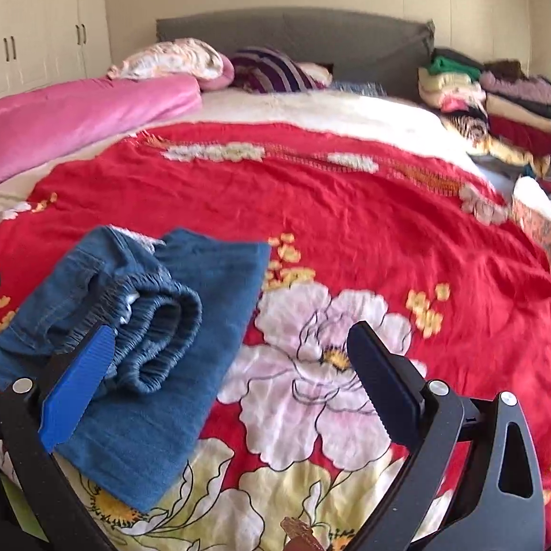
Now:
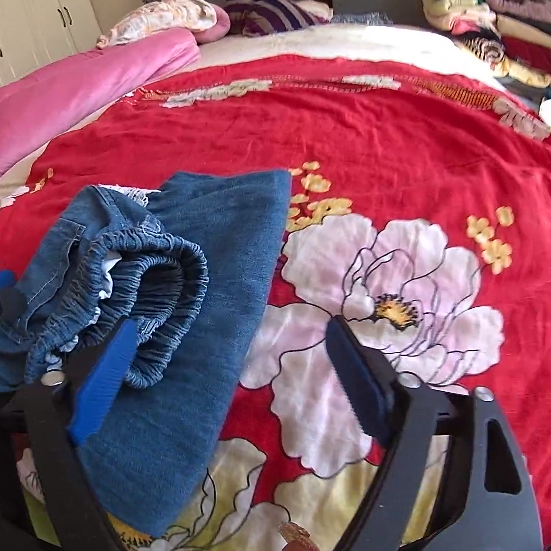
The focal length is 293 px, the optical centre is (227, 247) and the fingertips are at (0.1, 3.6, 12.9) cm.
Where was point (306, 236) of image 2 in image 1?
[276, 296]
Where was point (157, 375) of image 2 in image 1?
[157, 385]
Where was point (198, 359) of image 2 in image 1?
[188, 377]
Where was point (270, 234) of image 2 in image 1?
[250, 291]
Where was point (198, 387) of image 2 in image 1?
[187, 396]
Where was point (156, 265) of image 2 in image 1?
[165, 304]
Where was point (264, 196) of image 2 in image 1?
[248, 261]
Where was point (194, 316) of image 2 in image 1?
[188, 345]
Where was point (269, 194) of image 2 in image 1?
[252, 261]
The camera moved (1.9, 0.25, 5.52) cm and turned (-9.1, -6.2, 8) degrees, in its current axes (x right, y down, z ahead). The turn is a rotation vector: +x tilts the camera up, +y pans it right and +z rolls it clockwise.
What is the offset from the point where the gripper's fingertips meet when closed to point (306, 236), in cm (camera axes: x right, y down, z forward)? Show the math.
Same point in image 1: (276, 296)
Lens distortion: small
Without the rotation = (276, 296) rotated by (9.1, 6.2, -8) degrees = (312, 240)
Parallax in x = 312 - 306 = 6 px, too small to triangulate
Depth by eye ≈ 18.3 cm
Right of the camera = (x - centre x) * depth / focal length = (306 - 227) * 18.3 / 293 = 4.9 cm
Down from the camera = (y - centre y) * depth / focal length = (236 - 247) * 18.3 / 293 = -0.7 cm
From the fingertips = (right, down, depth) - fingertips = (4.9, -0.7, 18.3) - (0.1, 3.6, 12.9) = (4.8, -4.3, 5.4) cm
Between the fingers? no
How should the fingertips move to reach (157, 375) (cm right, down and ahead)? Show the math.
Same point in image 1: (157, 385)
Lens distortion: noticeable, but triangulation still works here
Without the rotation = (157, 385) rotated by (9.1, 6.2, -8) degrees = (208, 336)
Parallax in x = 208 - 157 = 51 px
Pixels from centre = 208 - 227 = -19 px
Depth = (focal length * move right - pixels from centre * move ahead) / parallax = (293 * 1.9 - (-19) * 5.52) / 51 = (556.7 - (-104.88)) / 51 = 661.58 / 51 = 13.0 cm
Right of the camera ≈ -3.4 cm
Down from the camera ≈ 6.3 cm
From the fingertips = (right, down, depth) - fingertips = (-3.4, 6.3, 13.0) - (0.1, 3.6, 12.9) = (-3.5, 2.7, 0.1) cm
Between the fingers? no
